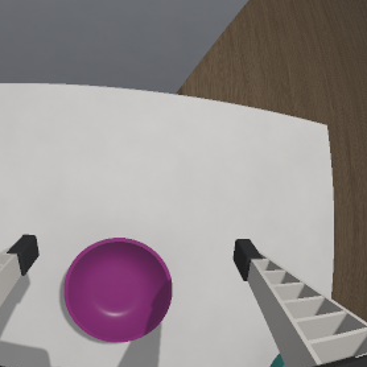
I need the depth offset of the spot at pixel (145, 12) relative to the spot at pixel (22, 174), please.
352 mm
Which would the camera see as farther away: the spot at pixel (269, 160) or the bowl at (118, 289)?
the spot at pixel (269, 160)
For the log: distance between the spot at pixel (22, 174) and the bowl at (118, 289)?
122 mm
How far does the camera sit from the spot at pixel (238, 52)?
1422 mm
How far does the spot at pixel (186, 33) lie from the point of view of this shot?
643 mm
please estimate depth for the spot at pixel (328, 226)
304 mm
